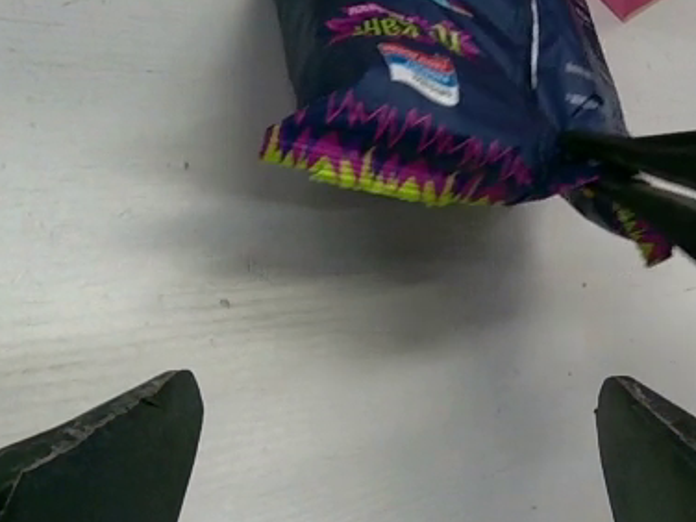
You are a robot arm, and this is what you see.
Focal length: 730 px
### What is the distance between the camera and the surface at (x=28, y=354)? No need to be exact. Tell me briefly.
From the viewpoint of this photo, the surface at (x=28, y=354) is 24 centimeters away.

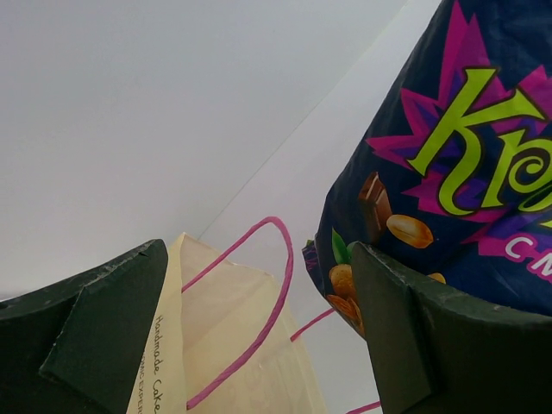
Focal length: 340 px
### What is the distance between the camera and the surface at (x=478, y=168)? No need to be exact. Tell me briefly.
From the viewpoint of this photo, the surface at (x=478, y=168) is 11 centimeters away.

